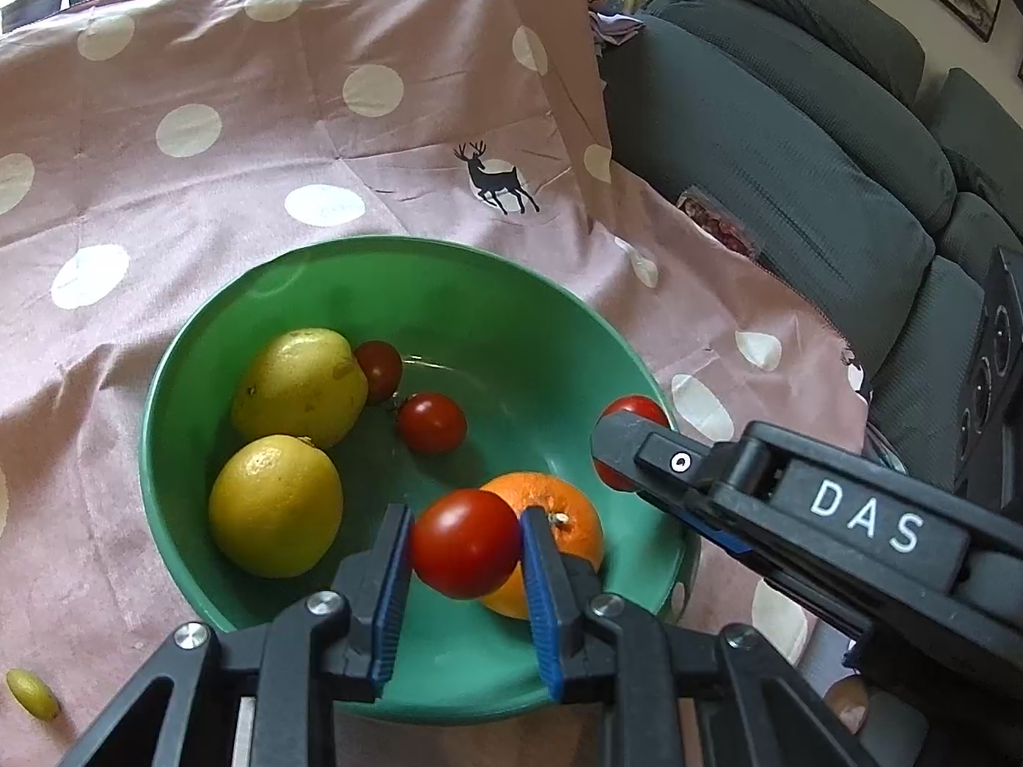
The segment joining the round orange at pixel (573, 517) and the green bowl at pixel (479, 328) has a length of 114 mm.
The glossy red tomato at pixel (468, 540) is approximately 26 mm in width.
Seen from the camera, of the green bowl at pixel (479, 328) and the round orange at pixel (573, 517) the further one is the green bowl.
